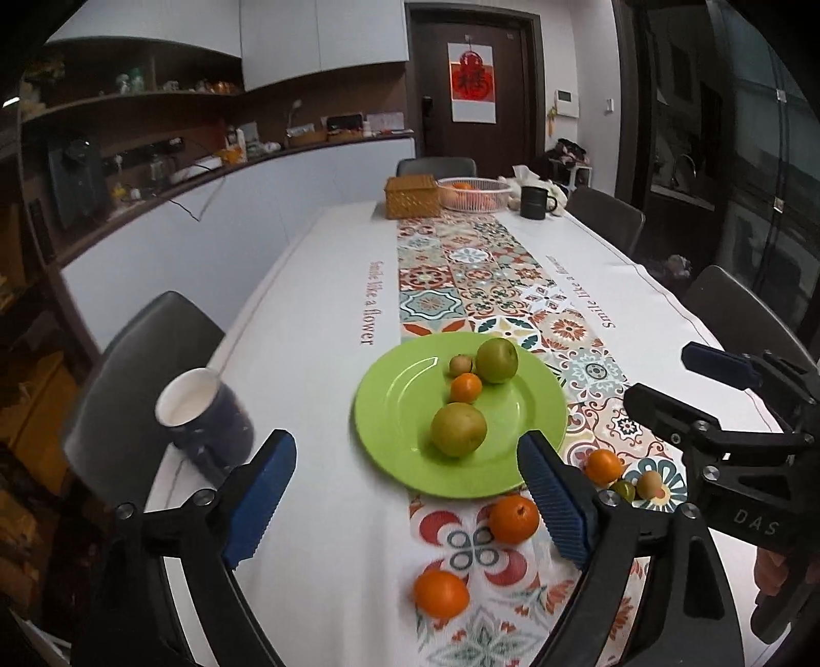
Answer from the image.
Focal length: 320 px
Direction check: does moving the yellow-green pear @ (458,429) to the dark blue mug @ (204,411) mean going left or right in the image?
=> left
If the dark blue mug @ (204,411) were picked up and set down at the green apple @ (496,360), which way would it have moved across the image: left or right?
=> right
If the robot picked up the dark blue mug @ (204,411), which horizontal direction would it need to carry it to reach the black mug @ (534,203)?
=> right
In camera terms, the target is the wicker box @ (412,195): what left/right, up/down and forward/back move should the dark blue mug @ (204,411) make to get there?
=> 0.199 meters right, then 0.503 meters up, then 0.607 meters forward
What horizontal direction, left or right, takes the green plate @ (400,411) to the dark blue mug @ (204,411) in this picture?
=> left
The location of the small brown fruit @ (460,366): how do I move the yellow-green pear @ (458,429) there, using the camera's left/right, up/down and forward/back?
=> 0.018 meters right, then 0.050 meters up, then 0.094 meters forward
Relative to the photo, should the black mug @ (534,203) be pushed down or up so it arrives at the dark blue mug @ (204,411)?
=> down
